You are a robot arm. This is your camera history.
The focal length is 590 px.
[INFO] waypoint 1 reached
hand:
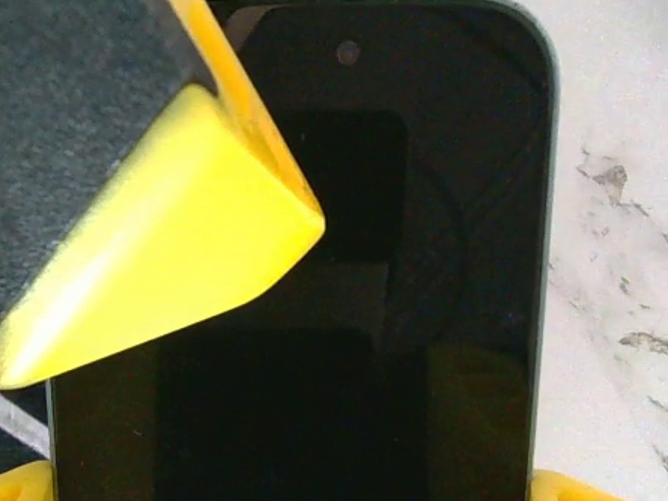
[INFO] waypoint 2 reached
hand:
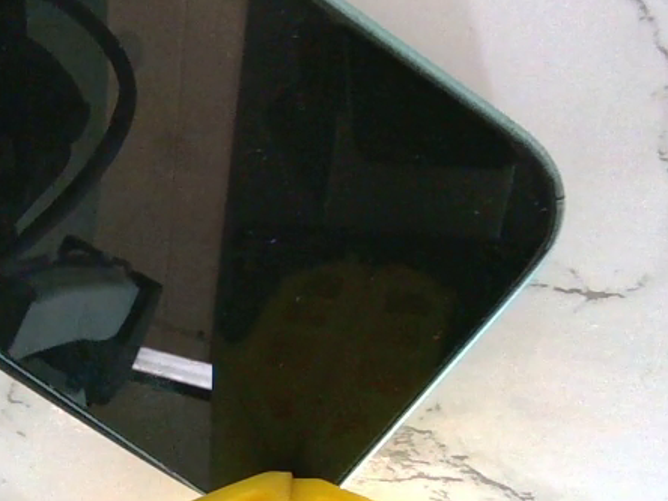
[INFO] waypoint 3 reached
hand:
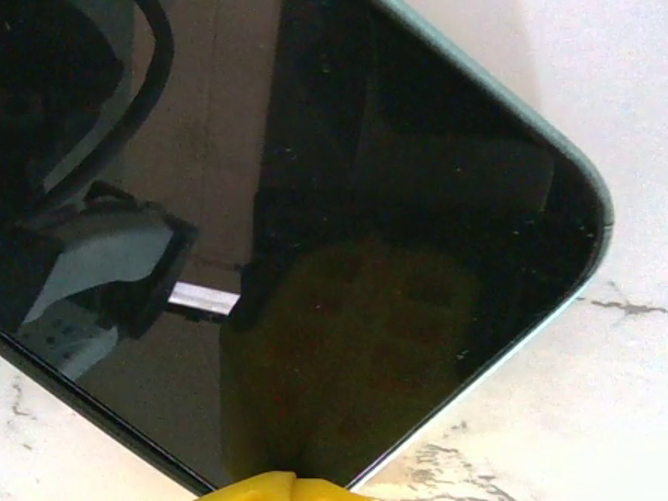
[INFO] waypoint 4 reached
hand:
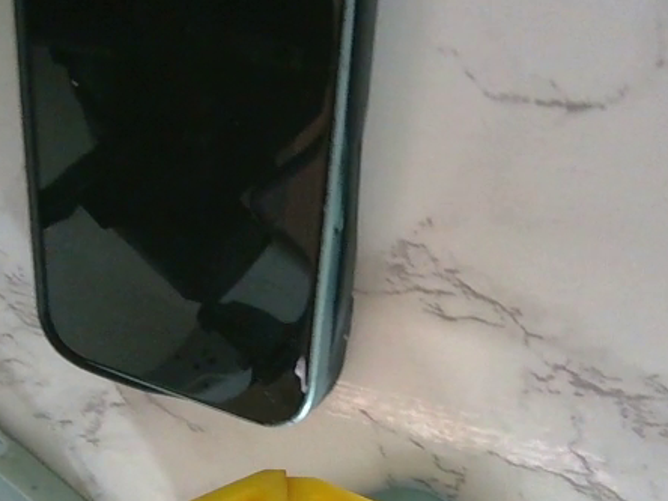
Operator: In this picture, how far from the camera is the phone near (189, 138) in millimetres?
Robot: Estimated at 106 mm.
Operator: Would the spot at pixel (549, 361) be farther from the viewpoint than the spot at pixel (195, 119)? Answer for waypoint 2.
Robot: Yes
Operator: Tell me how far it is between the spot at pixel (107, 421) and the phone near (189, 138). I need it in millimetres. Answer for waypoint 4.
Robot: About 86 mm.
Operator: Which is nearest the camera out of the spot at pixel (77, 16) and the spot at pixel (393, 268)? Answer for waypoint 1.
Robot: It looks like the spot at pixel (77, 16) is nearer.
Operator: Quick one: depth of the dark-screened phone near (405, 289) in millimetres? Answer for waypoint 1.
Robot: It's roughly 82 mm from the lens.
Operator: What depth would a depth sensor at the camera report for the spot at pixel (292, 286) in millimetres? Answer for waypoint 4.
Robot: 108 mm or so.
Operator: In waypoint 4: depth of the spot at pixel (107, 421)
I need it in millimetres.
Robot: The spot at pixel (107, 421) sits about 150 mm away.
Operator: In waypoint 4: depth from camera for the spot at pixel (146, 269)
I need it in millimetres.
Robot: That's 116 mm.
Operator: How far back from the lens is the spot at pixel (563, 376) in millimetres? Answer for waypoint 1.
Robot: About 162 mm.
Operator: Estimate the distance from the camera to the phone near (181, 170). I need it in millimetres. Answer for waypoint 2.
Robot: Looks like 79 mm.
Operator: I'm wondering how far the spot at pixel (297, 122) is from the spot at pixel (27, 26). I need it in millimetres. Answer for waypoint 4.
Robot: Just about 59 mm.
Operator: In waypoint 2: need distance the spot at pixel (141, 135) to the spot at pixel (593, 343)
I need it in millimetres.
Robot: Around 76 mm, point to point.
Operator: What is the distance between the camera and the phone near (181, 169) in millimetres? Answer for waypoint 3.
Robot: Approximately 83 mm.
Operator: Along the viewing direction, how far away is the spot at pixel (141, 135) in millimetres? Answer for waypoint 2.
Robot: Somewhere near 78 mm.
